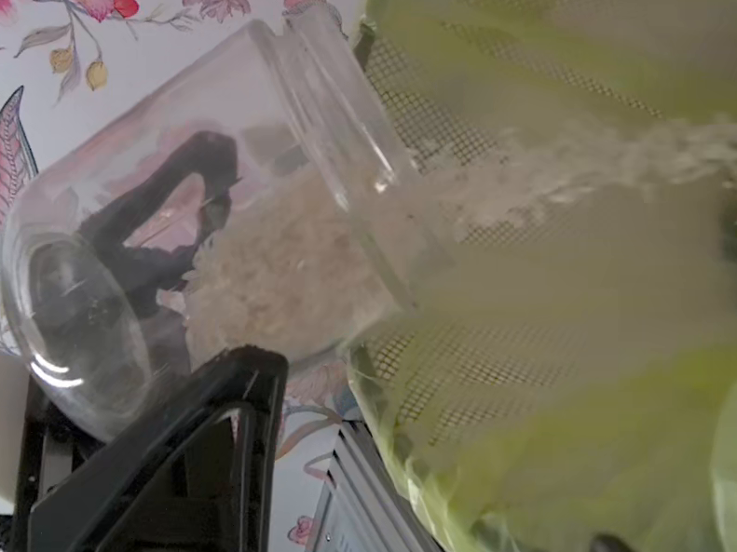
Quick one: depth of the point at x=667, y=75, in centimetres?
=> ~32.0 centimetres
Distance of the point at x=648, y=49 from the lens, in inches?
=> ~12.1 inches
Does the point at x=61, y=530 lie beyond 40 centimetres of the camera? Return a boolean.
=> false
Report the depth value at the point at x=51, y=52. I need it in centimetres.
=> ~49.5 centimetres
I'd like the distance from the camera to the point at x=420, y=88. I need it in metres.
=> ~0.285 metres
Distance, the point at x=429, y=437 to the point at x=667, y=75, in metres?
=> ~0.205 metres
